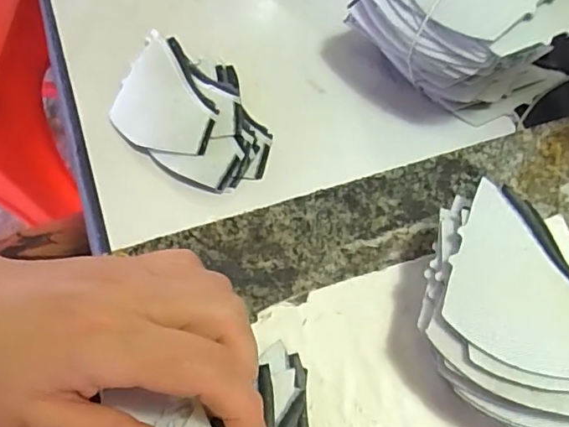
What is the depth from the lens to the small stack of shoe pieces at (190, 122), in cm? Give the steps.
Edge pixels: (121, 83), (269, 155)
True span parallel to the image plane ≈ 10.5 cm
Span in pixels = √((269 - 121)² + (155 - 83)²) = 165 px
Focal length ≈ 530 px
Distance from the camera = focal length × true span / span in pixels = 530 × 10.5 / 165 = 33.7 cm
